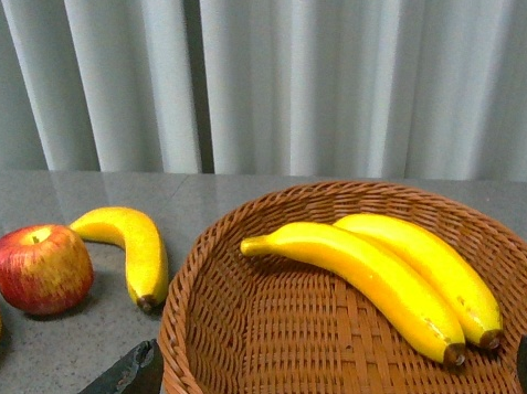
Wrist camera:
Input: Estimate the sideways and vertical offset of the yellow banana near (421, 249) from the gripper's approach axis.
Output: Right 9.7 cm and down 11.0 cm.
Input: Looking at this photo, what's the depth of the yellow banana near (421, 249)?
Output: About 35.9 cm.
